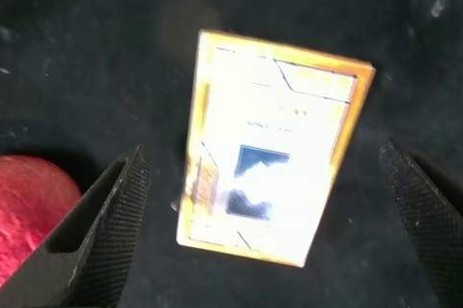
I need the width of the box located at x=278, y=97. (in cm) Just the number.
=> 6.3
